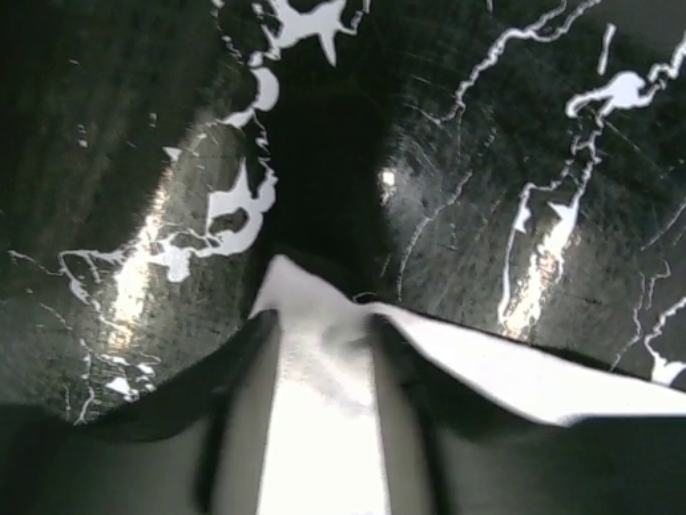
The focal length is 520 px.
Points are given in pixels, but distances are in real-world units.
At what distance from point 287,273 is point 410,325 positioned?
0.040m

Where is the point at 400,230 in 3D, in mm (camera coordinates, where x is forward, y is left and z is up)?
(145, -16, 7)

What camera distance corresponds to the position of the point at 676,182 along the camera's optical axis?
147 millimetres

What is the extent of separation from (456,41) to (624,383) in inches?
4.84

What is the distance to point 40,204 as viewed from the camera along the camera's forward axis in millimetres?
133

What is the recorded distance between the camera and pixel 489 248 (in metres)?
0.150

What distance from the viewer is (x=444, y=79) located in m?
0.131

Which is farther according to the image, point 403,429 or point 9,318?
point 9,318

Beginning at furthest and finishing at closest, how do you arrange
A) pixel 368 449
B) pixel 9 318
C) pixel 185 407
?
pixel 368 449, pixel 9 318, pixel 185 407

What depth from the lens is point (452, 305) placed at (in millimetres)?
156

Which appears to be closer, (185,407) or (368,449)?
(185,407)

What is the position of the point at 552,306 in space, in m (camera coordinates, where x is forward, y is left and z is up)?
(0.159, -0.064, -0.015)

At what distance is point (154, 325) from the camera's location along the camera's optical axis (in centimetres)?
14.9

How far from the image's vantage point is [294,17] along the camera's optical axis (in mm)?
122

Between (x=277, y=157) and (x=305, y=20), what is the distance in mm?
34

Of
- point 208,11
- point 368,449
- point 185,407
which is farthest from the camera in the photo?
point 368,449

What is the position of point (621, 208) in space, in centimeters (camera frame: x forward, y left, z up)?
(14.9, -7.9, 1.4)

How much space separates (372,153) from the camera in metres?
0.136

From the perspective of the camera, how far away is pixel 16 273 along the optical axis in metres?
0.139

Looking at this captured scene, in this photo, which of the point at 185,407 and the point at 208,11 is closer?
the point at 185,407

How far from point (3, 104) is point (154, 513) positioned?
11.2cm

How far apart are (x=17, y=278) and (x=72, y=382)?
1.41 inches

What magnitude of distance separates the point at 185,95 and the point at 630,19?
4.41 inches
